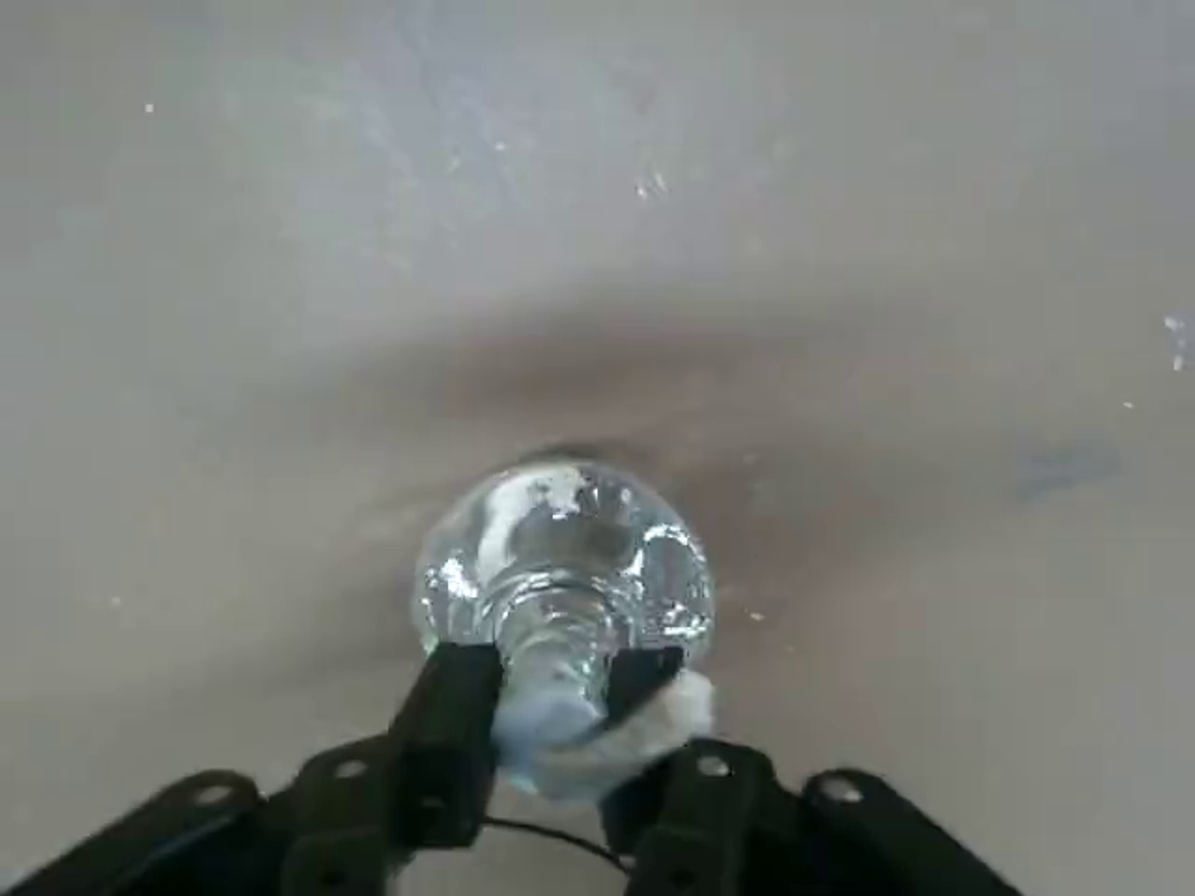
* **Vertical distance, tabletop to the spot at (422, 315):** 0mm.
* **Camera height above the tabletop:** 217mm.
